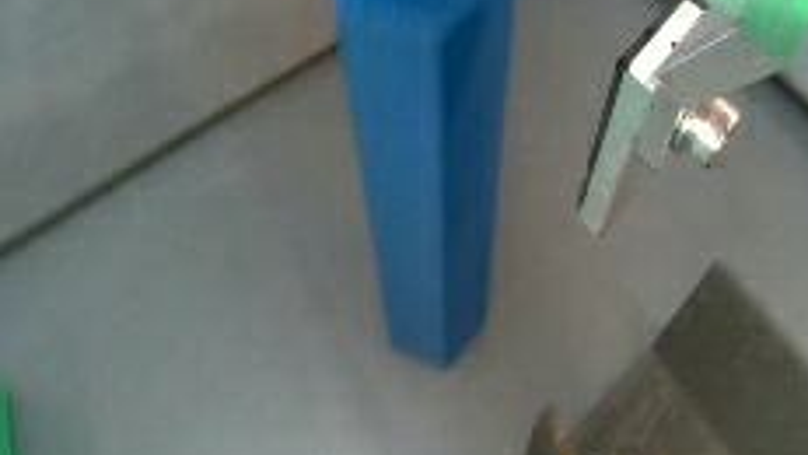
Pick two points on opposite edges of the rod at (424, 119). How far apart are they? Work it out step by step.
Physical span: about 4.2 cm
Edges: (355, 119), (501, 119)
Span in pixels = 501 - 355 = 146 px
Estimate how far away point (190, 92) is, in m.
0.296
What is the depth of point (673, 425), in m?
0.220
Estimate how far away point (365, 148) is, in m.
0.156
